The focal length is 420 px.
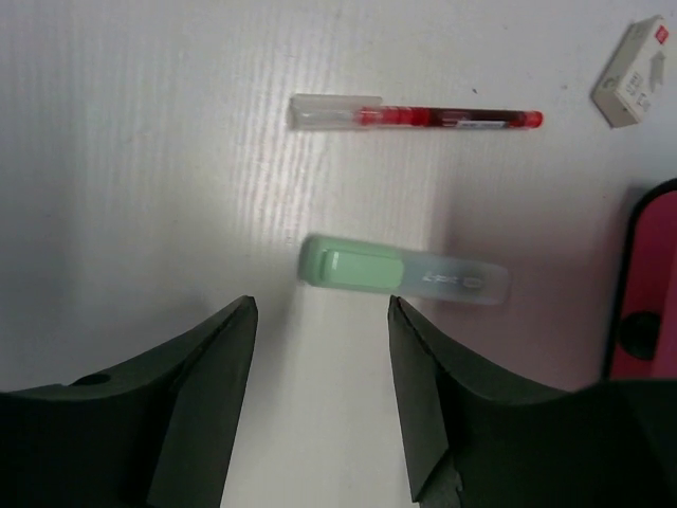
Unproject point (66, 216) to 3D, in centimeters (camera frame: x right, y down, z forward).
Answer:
(-10.5, -1.7, 15.8)

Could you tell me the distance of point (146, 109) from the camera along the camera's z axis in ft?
0.533

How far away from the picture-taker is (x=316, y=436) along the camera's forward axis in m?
0.216

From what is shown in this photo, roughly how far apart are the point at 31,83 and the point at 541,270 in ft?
0.889

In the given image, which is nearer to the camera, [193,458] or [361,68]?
[193,458]

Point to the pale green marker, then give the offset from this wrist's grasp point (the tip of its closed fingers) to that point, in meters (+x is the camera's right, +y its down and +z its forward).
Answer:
(401, 276), offset (0.037, -0.008, 0.056)

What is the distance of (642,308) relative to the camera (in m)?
0.267

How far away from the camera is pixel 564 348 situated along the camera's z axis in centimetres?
27.8

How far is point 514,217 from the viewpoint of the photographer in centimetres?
24.3

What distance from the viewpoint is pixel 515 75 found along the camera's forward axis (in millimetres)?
226

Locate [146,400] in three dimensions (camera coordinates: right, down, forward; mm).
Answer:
(-32, 23, 67)

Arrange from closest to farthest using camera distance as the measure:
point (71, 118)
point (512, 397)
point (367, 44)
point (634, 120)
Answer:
point (512, 397) < point (71, 118) < point (367, 44) < point (634, 120)

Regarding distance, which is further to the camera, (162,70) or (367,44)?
(367,44)

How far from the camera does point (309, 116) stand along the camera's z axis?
0.611ft

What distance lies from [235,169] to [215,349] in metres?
0.099

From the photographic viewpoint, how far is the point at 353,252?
0.197 meters

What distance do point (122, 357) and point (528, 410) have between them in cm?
17.4

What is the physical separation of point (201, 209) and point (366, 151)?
0.269 feet
